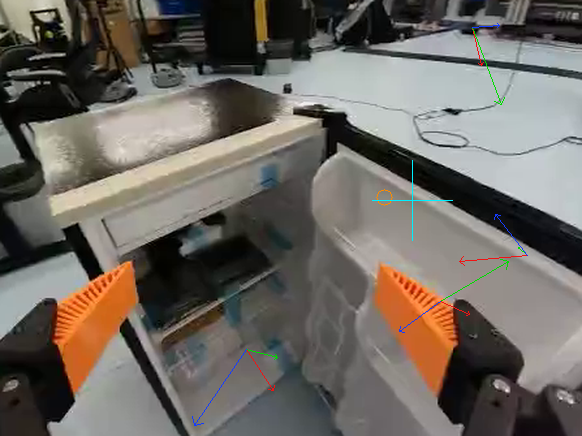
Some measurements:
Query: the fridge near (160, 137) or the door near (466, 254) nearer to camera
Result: the door
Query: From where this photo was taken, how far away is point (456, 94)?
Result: roughly 3280 mm
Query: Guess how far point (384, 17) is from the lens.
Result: roughly 5138 mm
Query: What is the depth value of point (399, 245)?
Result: roughly 496 mm
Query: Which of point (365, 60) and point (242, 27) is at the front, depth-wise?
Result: point (242, 27)
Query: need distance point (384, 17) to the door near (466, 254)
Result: roughly 5953 mm
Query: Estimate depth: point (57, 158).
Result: roughly 449 mm
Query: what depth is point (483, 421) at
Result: roughly 102 mm
